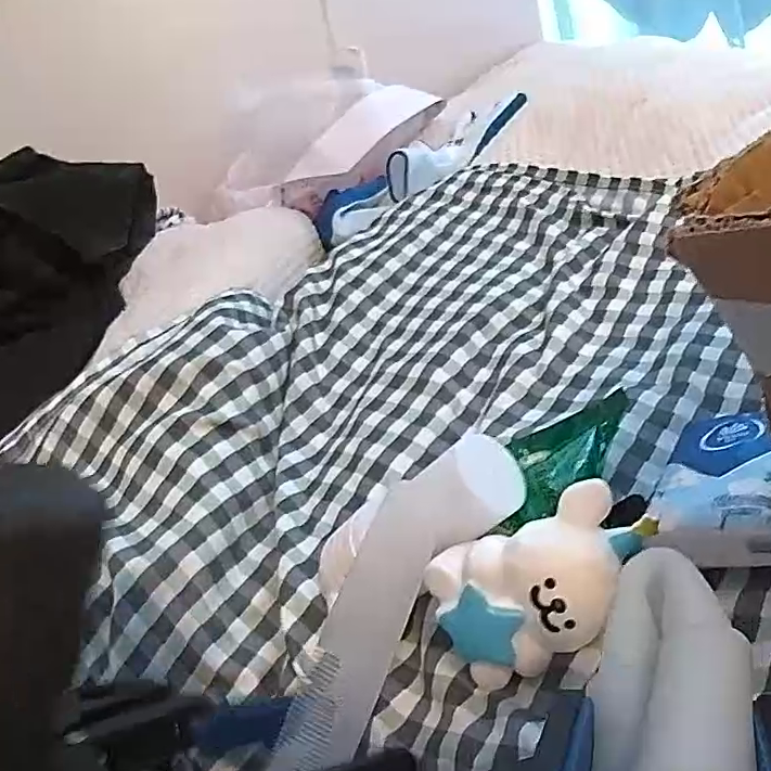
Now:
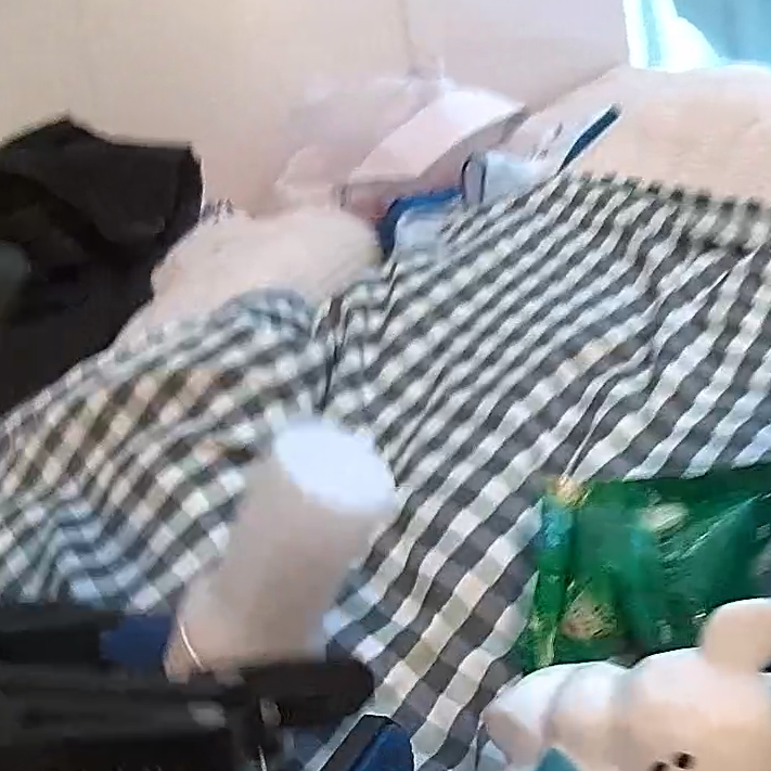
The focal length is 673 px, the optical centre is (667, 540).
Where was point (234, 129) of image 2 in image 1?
[177, 142]
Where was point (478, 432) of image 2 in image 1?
[410, 393]
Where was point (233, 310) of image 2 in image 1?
[207, 312]
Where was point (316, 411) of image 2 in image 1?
[281, 388]
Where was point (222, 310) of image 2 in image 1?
[198, 312]
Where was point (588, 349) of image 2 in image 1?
[495, 319]
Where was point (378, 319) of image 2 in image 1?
[325, 307]
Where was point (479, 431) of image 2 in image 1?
[411, 392]
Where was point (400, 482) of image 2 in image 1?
[351, 436]
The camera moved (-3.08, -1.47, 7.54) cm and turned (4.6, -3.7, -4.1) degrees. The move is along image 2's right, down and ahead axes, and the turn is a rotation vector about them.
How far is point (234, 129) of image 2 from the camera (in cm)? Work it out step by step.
In image 1: (177, 142)
Lens distortion: too large to triangulate
Estimated depth: about 51.0 cm
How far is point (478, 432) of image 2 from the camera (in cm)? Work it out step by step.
In image 1: (410, 393)
Lens distortion: too large to triangulate
Estimated depth: about 27.3 cm
